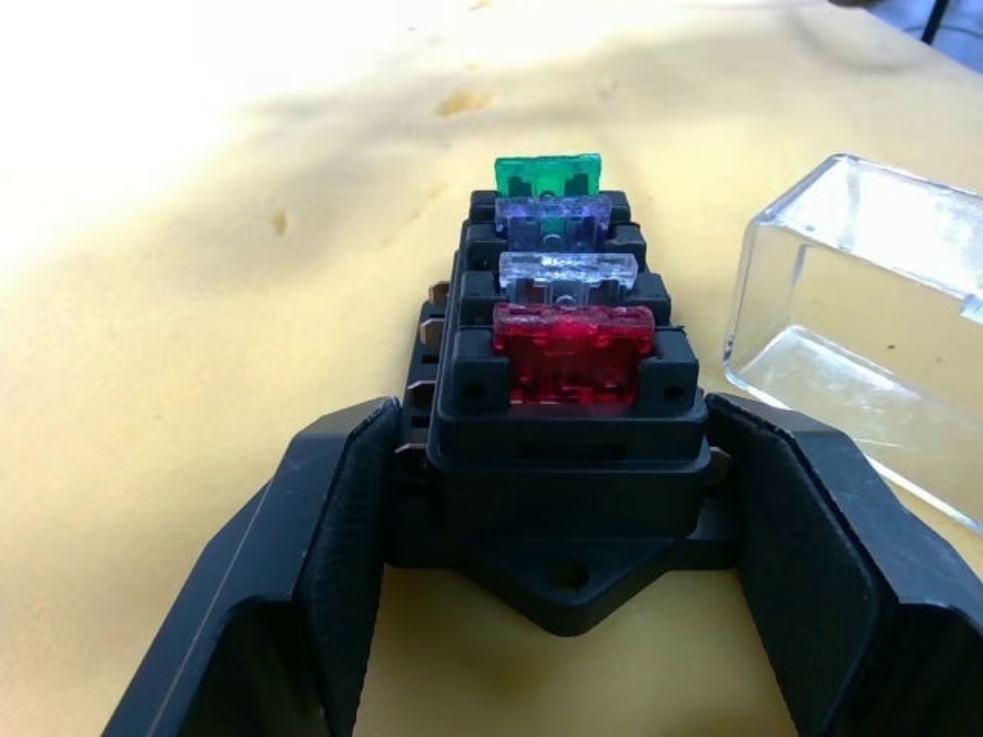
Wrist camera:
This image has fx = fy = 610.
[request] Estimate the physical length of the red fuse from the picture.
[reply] Roughly 0.018 m at its longest.
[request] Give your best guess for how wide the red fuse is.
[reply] I'd say 0.012 m.
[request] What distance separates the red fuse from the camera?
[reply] Maybe 0.076 m.
